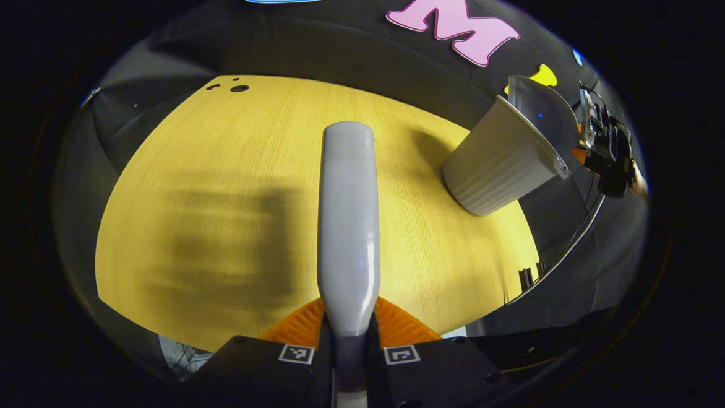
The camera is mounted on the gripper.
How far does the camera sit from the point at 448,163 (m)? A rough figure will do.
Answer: Depth: 0.44 metres.
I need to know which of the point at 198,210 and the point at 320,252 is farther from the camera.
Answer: It would be the point at 198,210.
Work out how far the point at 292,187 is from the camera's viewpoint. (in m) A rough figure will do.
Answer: Close to 0.29 metres.
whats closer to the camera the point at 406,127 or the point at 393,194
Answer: It looks like the point at 393,194 is nearer.
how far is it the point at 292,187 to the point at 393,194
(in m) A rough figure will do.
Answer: That's roughly 0.18 metres.
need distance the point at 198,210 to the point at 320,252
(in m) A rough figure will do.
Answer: About 0.24 metres, straight-line.
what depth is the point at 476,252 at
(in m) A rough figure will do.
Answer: About 0.37 metres from the camera.
